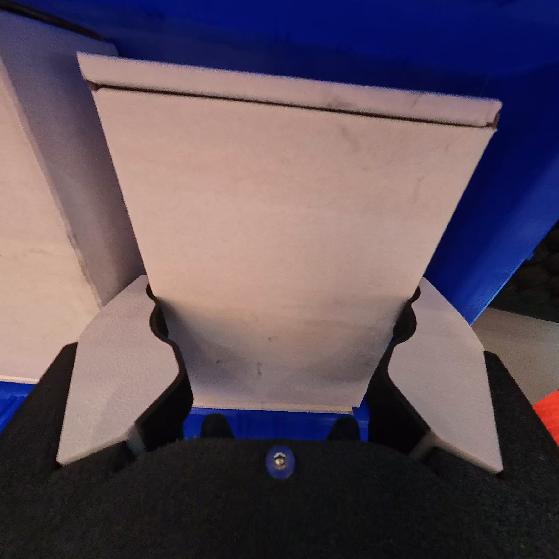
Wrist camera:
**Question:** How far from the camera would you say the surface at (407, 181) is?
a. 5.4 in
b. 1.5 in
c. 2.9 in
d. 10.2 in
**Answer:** c

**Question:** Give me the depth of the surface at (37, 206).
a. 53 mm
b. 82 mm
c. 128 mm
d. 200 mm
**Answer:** b

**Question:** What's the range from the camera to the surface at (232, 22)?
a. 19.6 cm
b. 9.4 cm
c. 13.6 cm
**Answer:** b

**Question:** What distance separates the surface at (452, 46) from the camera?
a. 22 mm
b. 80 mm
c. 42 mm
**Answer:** b

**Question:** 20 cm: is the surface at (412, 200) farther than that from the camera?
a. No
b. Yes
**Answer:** a

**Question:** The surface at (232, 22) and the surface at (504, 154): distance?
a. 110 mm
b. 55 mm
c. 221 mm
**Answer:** a

